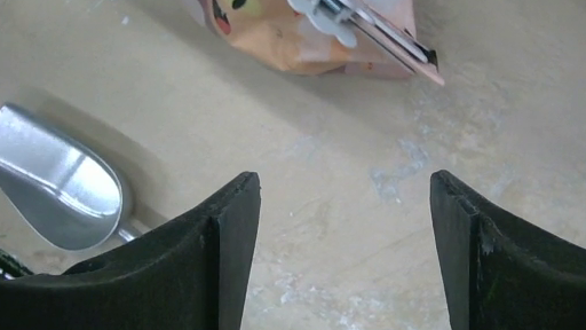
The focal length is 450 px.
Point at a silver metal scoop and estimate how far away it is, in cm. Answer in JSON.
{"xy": [69, 194], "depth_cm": 39.3}
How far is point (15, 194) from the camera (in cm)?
37.2
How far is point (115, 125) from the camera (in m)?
0.395
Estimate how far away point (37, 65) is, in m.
0.392
